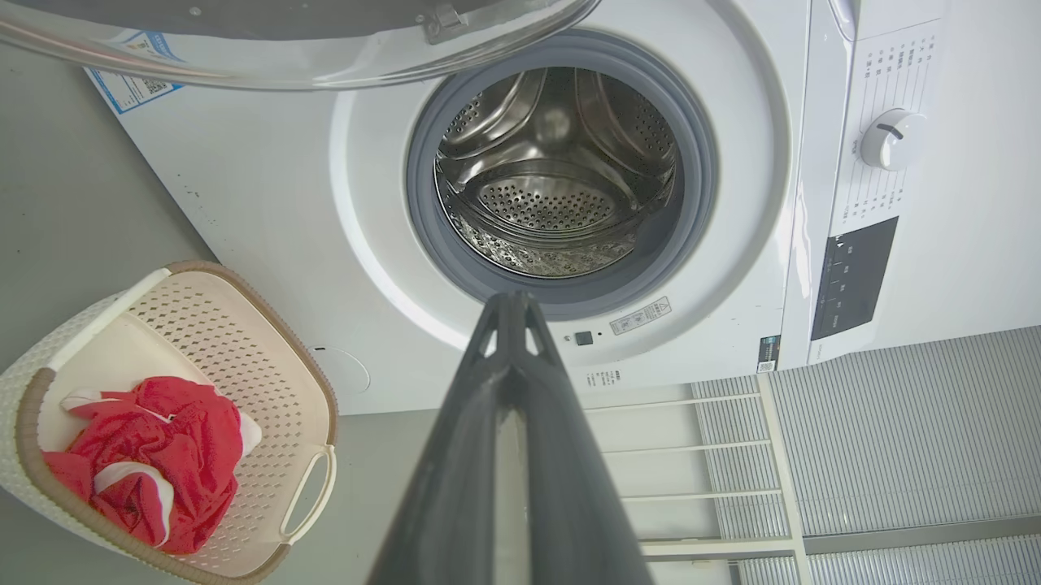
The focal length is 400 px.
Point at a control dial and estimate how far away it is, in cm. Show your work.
Position in the image: (891, 139)
Opposite edges: (884, 169), (899, 108)
Apparent size = sqrt((899 - 884)**2 + (169 - 108)**2) = 63 px
Actual size ~ 5.8 cm
Depth = focal length * actual size / apparent size = 400 * 5.8 / 63 = 36.8 cm
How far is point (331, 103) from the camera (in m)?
0.412
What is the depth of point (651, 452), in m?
1.901
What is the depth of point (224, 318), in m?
0.469
